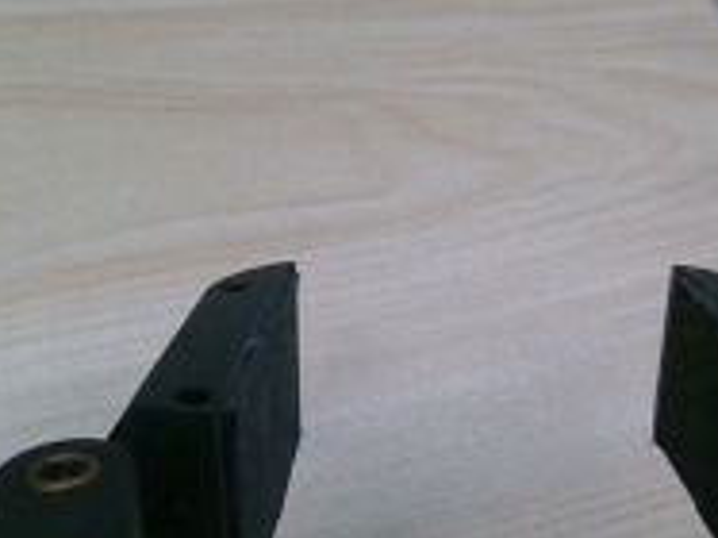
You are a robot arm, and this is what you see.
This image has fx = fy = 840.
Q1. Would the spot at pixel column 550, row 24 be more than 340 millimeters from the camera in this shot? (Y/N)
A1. N.

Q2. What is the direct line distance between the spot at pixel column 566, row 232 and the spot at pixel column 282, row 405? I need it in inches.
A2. 3.6

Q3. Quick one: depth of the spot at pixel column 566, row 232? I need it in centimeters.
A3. 17.0

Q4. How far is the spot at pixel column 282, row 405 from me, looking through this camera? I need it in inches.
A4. 3.9

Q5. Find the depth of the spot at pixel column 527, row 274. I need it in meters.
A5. 0.163

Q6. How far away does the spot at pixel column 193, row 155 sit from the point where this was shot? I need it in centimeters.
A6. 17.1

